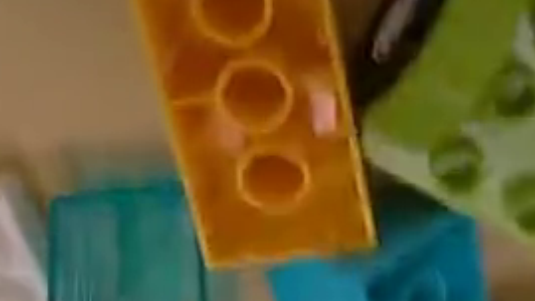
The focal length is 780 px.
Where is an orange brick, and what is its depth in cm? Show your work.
Position in the image: (255, 88)
Edges: (161, 106), (344, 67)
Size in pixels = √((344 − 161)² + (106 − 67)²) = 187 px
True size ≈ 3.2 cm
Distance = focal length × true size / size in pixels = 780 × 3.2 / 187 = 13.3 cm
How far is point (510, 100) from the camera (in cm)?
12.9
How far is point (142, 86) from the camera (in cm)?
16.2
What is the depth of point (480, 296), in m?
0.156
